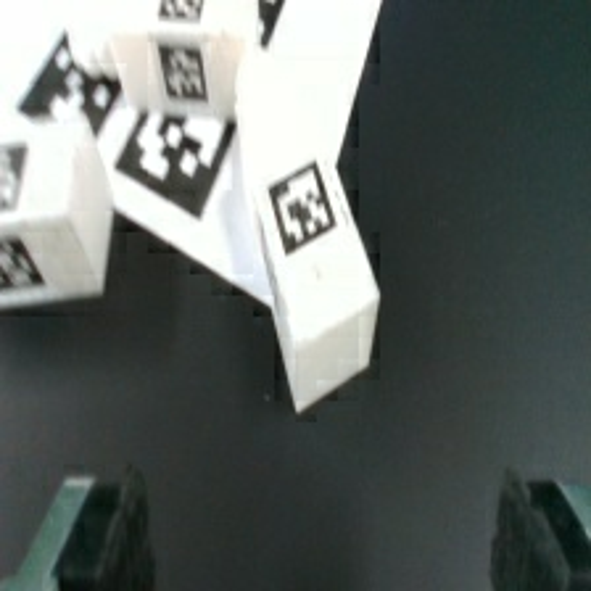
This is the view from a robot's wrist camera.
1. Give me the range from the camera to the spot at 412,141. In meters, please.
0.200
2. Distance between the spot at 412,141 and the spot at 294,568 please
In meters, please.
0.123
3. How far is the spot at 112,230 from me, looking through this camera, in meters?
0.187
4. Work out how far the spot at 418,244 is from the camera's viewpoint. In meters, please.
0.181
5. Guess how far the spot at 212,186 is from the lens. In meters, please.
0.194
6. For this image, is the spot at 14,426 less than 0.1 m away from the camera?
No.
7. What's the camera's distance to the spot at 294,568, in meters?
0.141
